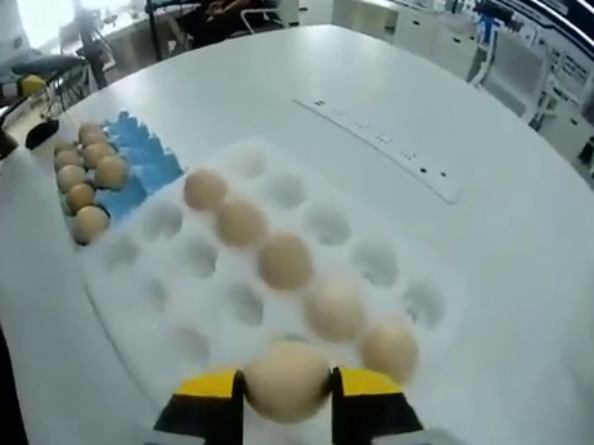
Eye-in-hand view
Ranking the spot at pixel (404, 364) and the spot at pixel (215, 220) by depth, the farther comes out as the spot at pixel (215, 220).
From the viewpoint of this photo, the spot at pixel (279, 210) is 23.7 cm away.
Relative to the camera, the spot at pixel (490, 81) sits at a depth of 126.3 cm.
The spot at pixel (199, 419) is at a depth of 6.2 cm.
